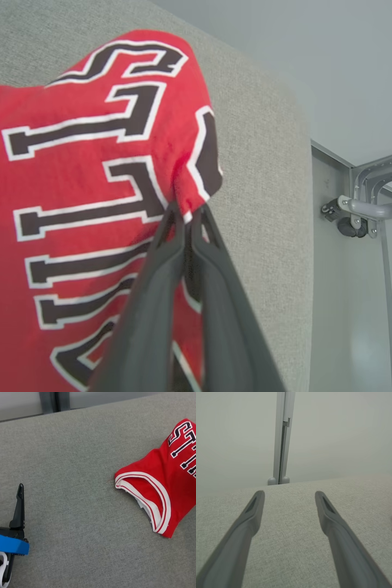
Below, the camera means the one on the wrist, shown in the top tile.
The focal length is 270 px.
**Tell me the distance from the viewpoint to the spot at (287, 226). I need it in m.**
About 0.279 metres.

**Need to know how much deeper the spot at (100, 34) is than the spot at (24, 34). I need it in m.**
About 0.034 metres.

**What's the distance from my viewpoint to the spot at (223, 126), in m?**
About 0.264 metres.

**camera to the spot at (339, 125) distance pls
I need it in m.**
About 0.705 metres.

**At what distance from the camera does the spot at (294, 219) appear, in m?**
About 0.287 metres.

**Give me the range from the camera to the spot at (70, 29). I need it in m.**
About 0.211 metres.

